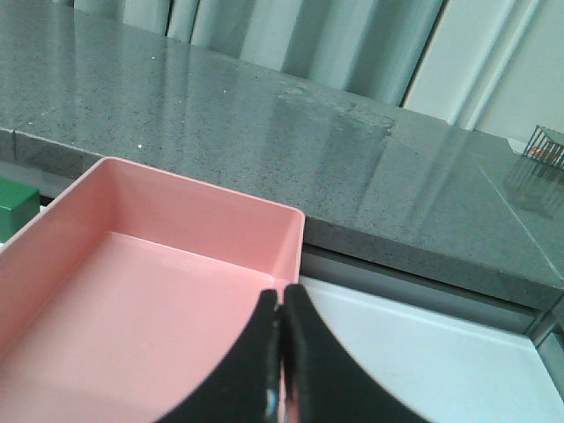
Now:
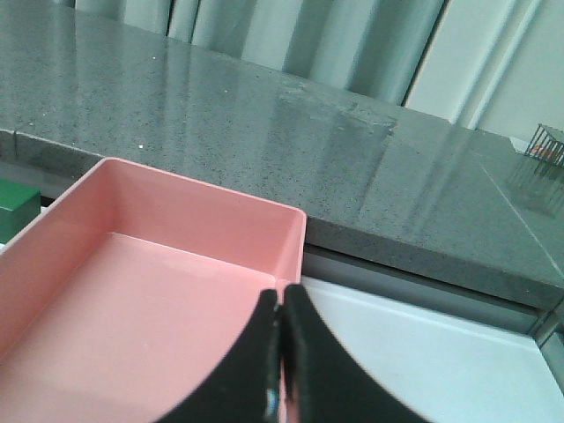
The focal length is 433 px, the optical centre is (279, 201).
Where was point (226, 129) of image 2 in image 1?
[225, 129]
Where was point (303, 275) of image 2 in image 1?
[302, 275]
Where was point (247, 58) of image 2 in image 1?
[246, 58]
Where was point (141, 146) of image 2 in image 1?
[140, 146]
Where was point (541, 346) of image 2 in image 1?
[538, 346]
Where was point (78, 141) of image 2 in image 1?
[77, 140]
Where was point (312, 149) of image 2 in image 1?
[311, 149]
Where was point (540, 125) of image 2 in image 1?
[538, 126]
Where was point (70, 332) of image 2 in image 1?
[69, 331]
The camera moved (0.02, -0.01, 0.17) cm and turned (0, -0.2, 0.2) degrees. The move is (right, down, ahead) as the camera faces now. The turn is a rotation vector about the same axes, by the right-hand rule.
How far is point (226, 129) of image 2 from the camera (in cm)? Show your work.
In image 1: (225, 129)
Lens distortion: small
With the camera's turn undone = (225, 129) rotated by (0, 0.2, -0.2) degrees = (226, 129)
Disparity in x = 226 - 226 = 0 px, too small to triangulate
Estimated depth ≈ 67.9 cm
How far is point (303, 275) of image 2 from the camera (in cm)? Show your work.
In image 1: (302, 275)
Lens distortion: small
With the camera's turn undone = (302, 275) rotated by (0, 0.2, -0.2) degrees = (304, 275)
Disparity in x = 304 - 303 = 1 px, too small to triangulate
Estimated depth ≈ 57.6 cm
